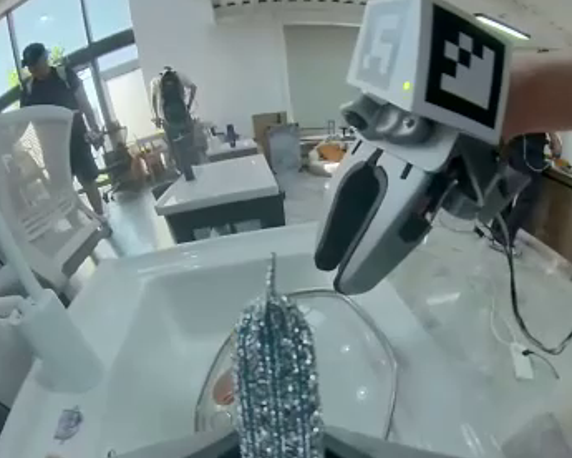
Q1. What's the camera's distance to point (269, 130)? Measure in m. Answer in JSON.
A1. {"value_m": 3.988}

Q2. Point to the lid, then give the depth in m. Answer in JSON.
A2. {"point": [368, 370], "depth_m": 0.220}

